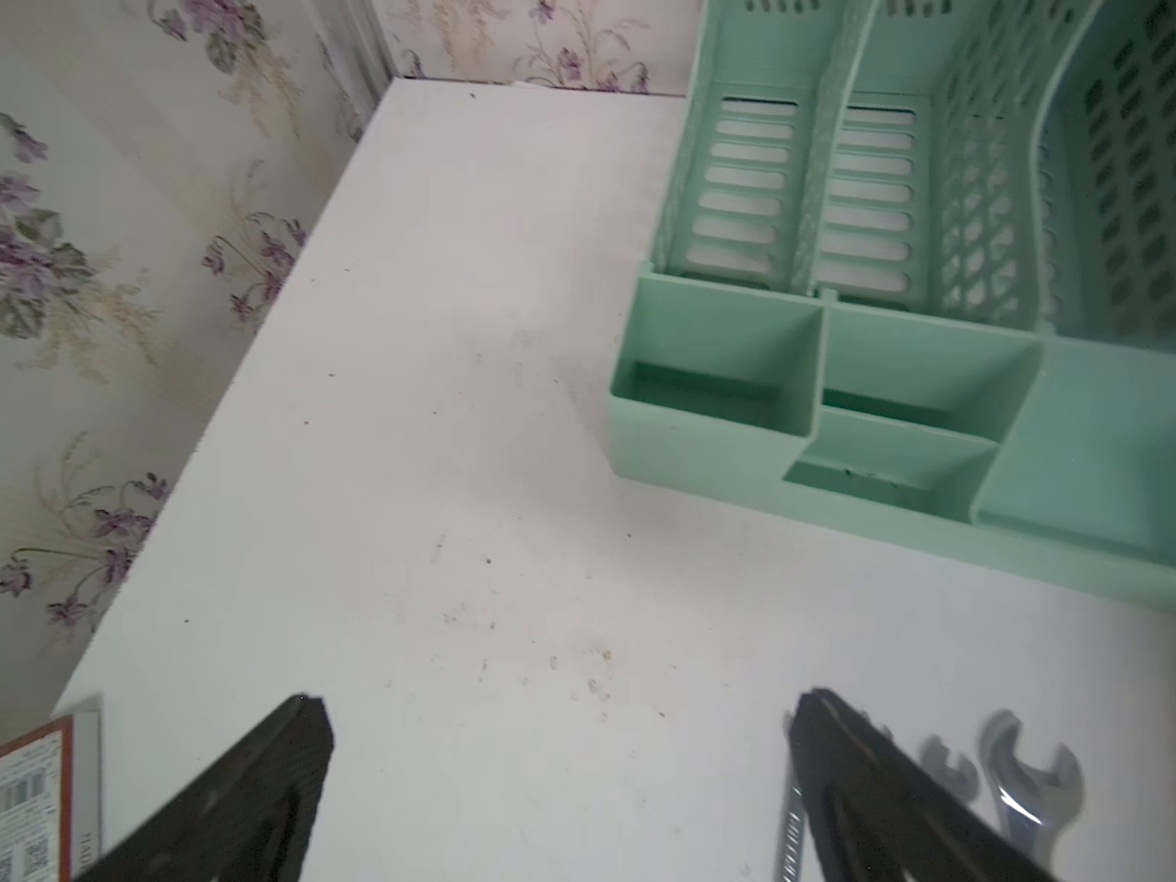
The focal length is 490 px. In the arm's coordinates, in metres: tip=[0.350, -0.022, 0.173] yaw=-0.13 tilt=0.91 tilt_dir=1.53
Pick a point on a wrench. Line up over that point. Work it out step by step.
Wrench: pixel (1038, 797)
Spot straight below the gripper: (604, 692)
Gap right in the picture ~ 0.180 m
Gap up in the picture ~ -0.038 m
Picture right, in the arm's axes = (cos(yaw), sin(yaw)) = (cos(-0.13), sin(-0.13)) = (0.992, -0.130)
Picture up, in the arm's axes = (-sin(yaw), cos(yaw)) = (0.130, 0.992)
Move = gap right * picture right + gap up * picture up = 0.180 * (0.992, -0.130) + (-0.038) * (0.130, 0.992) = (0.174, -0.061) m
Goal = tip + move = (0.350, -0.022) + (0.174, -0.061) = (0.524, -0.083) m
Length of the move = sqrt(0.174**2 + (-0.061)**2) = 0.184 m
Lined up already (within 0.02 m)? 0.184 >= 0.02, so no
